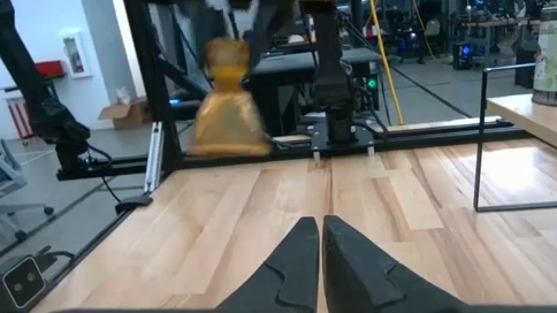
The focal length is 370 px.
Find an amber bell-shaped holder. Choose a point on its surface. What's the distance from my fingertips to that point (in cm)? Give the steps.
Where the fingertips would meet: at (321, 231), depth ≈ 10.9 cm
Amber bell-shaped holder: at (230, 131), depth ≈ 29.3 cm
Ahead = object depth − fingertip depth = 29.3 − 10.9 = 18.4 cm
Right of the fingertips ≈ -5.3 cm
Down from the fingertips ≈ -4.7 cm
Straight-line distance = √(ahead² + right² + down²) = √(18.4² + (-5.3)² + (-4.7)²) = 19.7 cm
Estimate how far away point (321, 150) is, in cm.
73.9
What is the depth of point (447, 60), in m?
4.946
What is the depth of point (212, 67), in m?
0.305
